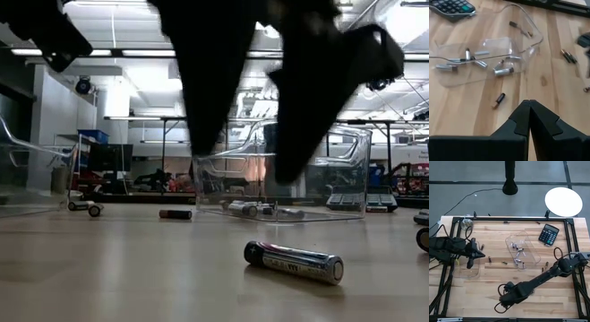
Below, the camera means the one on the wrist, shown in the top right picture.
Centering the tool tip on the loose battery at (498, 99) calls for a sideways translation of 5.3 cm to the left.
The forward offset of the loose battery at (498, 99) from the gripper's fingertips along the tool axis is 20.2 cm.
